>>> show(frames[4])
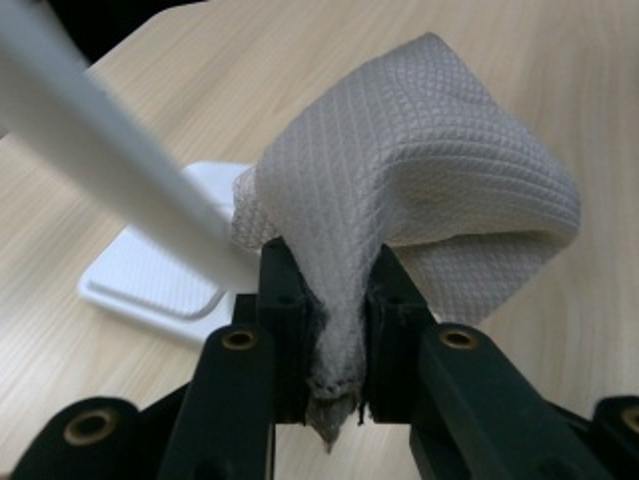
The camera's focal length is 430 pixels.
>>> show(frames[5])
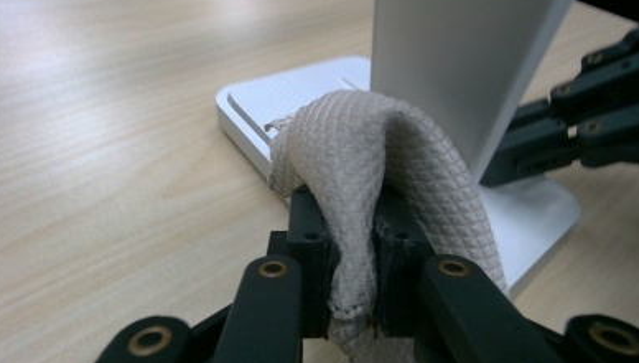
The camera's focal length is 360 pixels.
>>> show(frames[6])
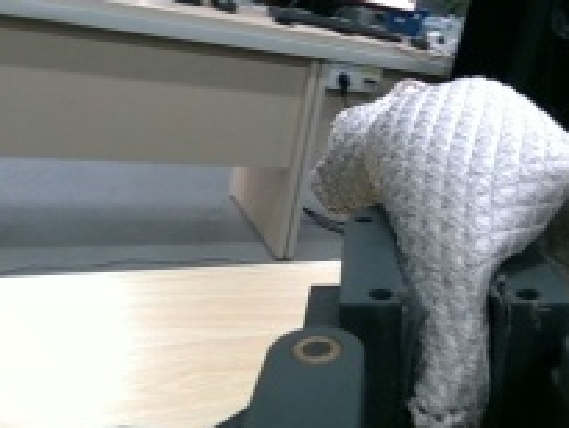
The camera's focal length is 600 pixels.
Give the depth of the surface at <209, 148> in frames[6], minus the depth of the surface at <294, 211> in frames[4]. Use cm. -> 171.1 centimetres.
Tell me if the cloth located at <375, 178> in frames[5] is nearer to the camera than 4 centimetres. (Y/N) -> N.
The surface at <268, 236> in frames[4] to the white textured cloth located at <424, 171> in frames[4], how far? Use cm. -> 5.1 centimetres.
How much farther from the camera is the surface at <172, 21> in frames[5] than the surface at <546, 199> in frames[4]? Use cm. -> 18.4 centimetres.
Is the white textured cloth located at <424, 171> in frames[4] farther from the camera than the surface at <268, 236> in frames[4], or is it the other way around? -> The surface at <268, 236> in frames[4].
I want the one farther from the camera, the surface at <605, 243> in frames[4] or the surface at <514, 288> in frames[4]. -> The surface at <605, 243> in frames[4].
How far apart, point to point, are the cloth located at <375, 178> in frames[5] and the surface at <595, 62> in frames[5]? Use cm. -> 14.4 centimetres.
